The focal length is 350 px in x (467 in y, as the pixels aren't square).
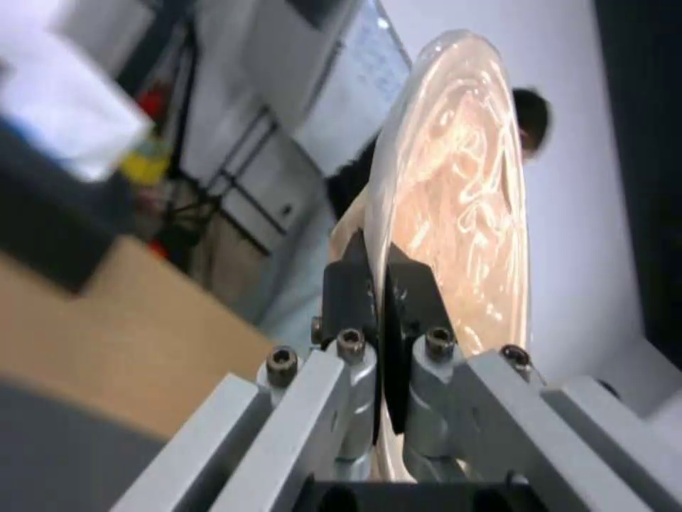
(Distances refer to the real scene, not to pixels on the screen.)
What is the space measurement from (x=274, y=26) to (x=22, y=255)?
1331 mm

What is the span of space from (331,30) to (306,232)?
56.8 centimetres

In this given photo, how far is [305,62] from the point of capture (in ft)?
4.618

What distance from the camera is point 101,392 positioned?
1.378 ft

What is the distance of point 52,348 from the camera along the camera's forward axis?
40.4 centimetres

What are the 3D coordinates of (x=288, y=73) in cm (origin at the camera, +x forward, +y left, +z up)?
(149.8, 22.4, 60.7)

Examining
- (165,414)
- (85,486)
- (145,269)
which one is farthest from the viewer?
(145,269)

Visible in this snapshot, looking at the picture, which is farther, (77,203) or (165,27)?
(165,27)

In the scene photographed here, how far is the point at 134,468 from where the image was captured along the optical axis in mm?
399

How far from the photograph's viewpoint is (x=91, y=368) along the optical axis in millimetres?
427

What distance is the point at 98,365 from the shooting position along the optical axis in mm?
435

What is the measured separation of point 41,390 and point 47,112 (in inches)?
9.06

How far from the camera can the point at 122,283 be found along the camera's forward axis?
545 millimetres

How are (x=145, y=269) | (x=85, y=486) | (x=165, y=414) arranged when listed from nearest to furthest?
(x=85, y=486) → (x=165, y=414) → (x=145, y=269)

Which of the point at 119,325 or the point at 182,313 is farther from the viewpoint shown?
the point at 182,313

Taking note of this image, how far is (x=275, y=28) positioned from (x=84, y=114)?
4.101ft

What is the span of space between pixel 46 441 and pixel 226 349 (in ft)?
1.059

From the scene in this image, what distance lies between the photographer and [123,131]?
42.7 centimetres

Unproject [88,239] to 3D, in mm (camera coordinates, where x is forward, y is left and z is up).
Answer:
(410, 302, 18)

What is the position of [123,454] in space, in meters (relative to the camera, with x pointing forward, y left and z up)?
(0.398, 0.252, -0.170)

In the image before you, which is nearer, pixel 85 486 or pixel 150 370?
pixel 85 486

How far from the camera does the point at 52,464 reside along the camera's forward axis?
0.339 m

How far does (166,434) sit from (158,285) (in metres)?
0.228
